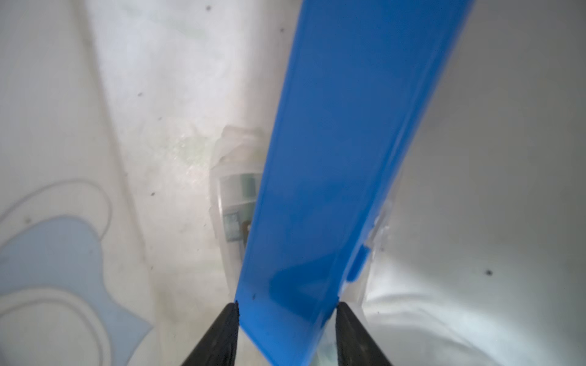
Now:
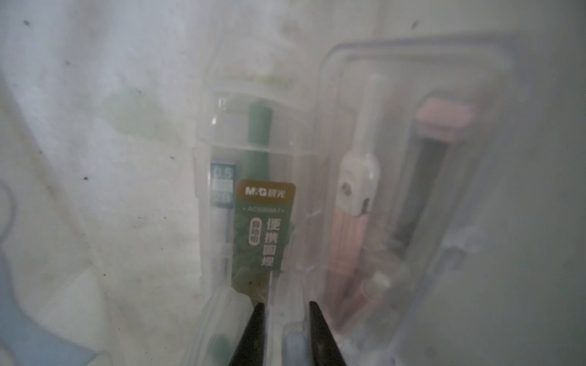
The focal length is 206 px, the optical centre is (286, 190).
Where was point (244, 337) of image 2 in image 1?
on the gripper
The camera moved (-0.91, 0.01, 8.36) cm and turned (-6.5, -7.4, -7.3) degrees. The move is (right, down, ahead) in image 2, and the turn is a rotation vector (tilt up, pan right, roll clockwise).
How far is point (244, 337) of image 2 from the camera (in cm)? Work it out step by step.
In image 1: it moves with the camera, so can't triangulate
Depth ~ 7.0 cm
